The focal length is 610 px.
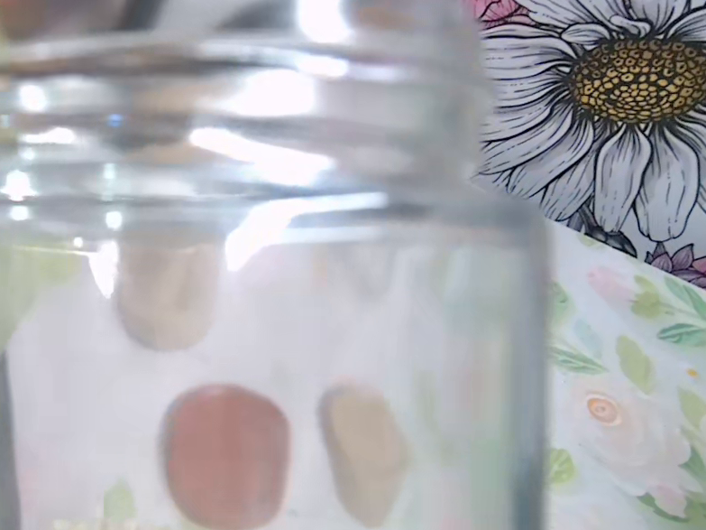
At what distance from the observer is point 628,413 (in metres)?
0.572

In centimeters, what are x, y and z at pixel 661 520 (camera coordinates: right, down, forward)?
(19.3, 16.3, 51.3)

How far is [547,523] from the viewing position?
481 mm

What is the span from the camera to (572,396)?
1.858 ft

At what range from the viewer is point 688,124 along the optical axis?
0.693m

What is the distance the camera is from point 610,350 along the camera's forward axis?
615 mm

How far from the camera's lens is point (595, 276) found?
67.7cm

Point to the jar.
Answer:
[132,299]

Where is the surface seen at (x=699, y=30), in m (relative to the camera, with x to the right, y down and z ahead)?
(0.274, -0.188, 0.654)

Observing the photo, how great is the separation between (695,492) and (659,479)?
0.022m

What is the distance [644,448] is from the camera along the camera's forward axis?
1.812 ft

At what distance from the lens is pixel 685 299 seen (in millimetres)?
687
